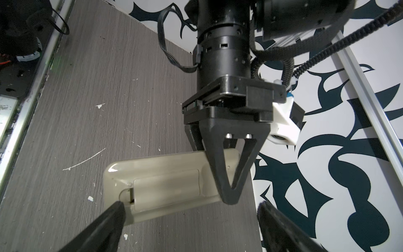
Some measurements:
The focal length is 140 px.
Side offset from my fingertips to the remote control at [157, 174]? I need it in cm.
left: 2.8 cm
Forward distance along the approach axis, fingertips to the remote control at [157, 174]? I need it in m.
0.028 m
